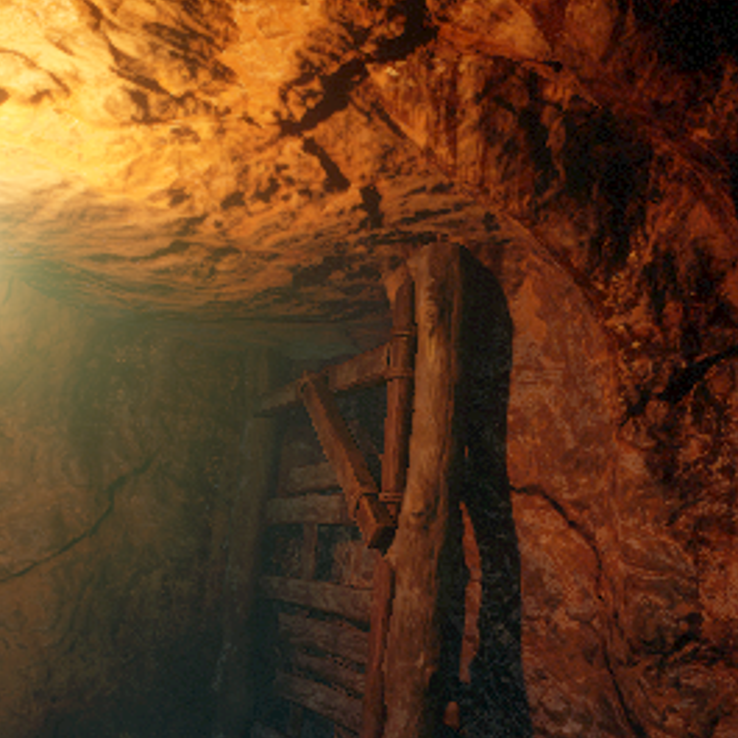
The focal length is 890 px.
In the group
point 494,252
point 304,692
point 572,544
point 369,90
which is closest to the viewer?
point 369,90

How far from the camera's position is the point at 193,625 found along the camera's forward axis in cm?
833

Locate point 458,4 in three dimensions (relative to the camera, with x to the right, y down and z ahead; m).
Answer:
(0.31, -1.22, 3.29)

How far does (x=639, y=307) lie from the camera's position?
414cm

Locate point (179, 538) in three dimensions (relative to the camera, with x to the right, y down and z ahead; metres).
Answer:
(-1.83, 1.68, 8.46)

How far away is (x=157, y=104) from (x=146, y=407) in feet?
15.3

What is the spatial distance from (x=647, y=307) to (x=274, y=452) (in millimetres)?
5085

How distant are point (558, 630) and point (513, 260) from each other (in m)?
2.25

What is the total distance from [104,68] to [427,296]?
89.2 inches

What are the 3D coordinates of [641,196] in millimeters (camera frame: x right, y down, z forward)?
(1197, -724, 4054)

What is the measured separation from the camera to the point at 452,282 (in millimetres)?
5575

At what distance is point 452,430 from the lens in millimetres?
5402

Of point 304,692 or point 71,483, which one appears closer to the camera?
point 304,692

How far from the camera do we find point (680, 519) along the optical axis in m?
4.09

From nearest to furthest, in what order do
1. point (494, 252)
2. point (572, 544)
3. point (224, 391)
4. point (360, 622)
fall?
point (572, 544) < point (494, 252) < point (360, 622) < point (224, 391)

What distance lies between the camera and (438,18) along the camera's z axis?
3.39m

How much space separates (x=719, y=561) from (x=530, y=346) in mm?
2043

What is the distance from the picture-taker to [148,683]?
815 centimetres

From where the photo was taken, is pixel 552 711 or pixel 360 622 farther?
pixel 360 622

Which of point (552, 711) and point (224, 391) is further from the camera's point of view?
point (224, 391)

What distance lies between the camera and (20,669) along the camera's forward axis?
7338mm

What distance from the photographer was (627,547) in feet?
13.9

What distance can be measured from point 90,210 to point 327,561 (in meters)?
3.84
